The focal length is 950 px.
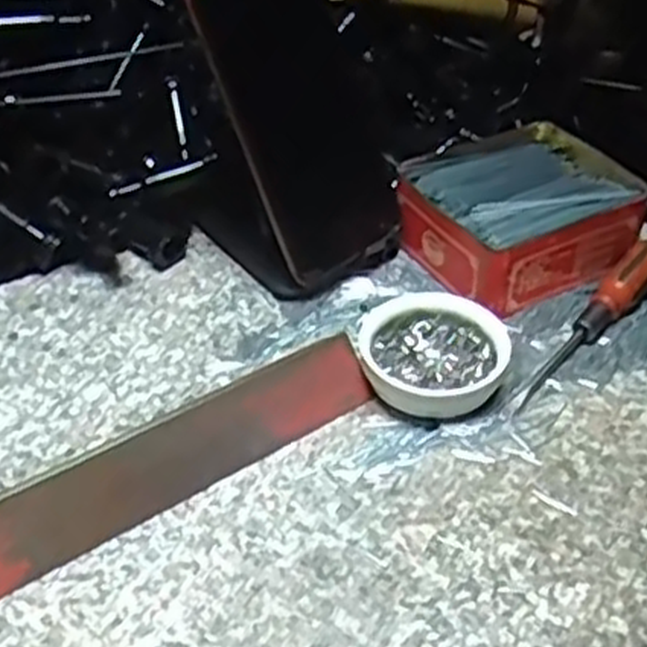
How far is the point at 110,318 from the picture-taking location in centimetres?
51.9

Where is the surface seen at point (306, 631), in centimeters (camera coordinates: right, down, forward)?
(-0.6, 11.9, 37.3)

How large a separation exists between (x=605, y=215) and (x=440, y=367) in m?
0.138

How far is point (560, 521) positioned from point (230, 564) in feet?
0.472

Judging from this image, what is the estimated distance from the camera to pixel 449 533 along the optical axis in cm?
40.9

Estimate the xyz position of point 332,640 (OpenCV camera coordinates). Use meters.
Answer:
(0.004, 0.121, 0.369)

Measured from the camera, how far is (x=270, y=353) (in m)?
0.494

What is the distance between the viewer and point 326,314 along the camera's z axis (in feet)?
1.703

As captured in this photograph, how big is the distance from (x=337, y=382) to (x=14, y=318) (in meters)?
0.184

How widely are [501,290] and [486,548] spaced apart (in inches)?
6.24

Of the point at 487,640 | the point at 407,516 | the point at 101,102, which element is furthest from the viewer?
the point at 101,102

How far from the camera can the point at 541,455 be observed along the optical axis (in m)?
0.443

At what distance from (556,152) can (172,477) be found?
326 millimetres

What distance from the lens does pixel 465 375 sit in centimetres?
46.5

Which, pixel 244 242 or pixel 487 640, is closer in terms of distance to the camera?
pixel 487 640

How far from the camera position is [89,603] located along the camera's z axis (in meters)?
0.383

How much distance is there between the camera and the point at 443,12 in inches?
28.50

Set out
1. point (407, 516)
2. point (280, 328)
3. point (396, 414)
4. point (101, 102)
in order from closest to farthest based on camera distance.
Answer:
point (407, 516), point (396, 414), point (280, 328), point (101, 102)

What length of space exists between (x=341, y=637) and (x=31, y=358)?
0.737 feet

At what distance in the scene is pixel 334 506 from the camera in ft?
1.378

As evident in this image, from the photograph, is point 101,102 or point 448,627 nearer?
point 448,627

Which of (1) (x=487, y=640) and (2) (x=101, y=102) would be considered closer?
(1) (x=487, y=640)

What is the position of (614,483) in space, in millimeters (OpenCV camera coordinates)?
(133, 73, 431)
